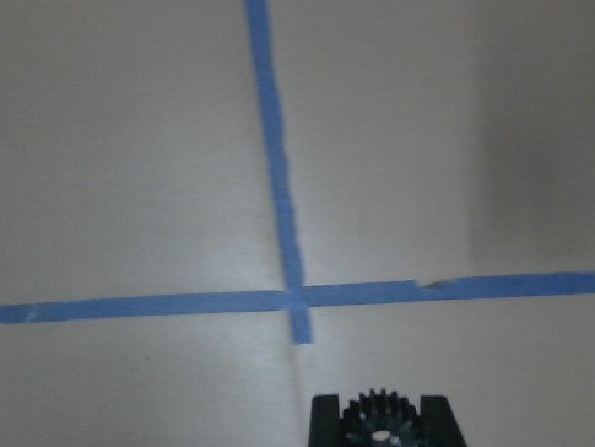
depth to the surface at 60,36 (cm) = 26.2
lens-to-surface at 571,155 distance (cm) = 22.0
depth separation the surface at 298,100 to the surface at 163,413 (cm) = 4.7
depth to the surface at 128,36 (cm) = 25.4
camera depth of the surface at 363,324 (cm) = 25.4
